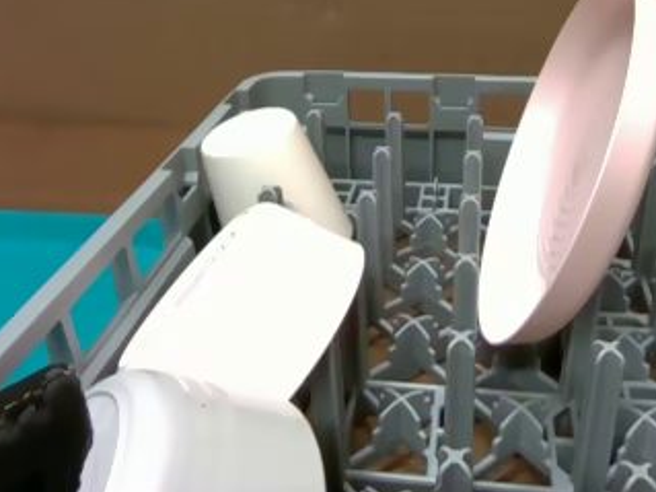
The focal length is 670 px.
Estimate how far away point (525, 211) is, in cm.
38.1
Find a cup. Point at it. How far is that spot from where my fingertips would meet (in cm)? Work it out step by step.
Where the fingertips would meet: pixel (402, 403), depth ≈ 9.5 cm
Cup: pixel (274, 171), depth ≈ 36.9 cm
Ahead = object depth − fingertip depth = 36.9 − 9.5 = 27.4 cm
Right of the fingertips ≈ -7.1 cm
Down from the fingertips ≈ -2.7 cm
Distance = √(ahead² + right² + down²) = √(27.4² + (-7.1)² + (-2.7)²) = 28.4 cm
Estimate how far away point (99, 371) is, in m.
0.276
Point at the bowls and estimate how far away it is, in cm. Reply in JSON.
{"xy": [256, 303], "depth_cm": 25.8}
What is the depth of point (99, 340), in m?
0.291
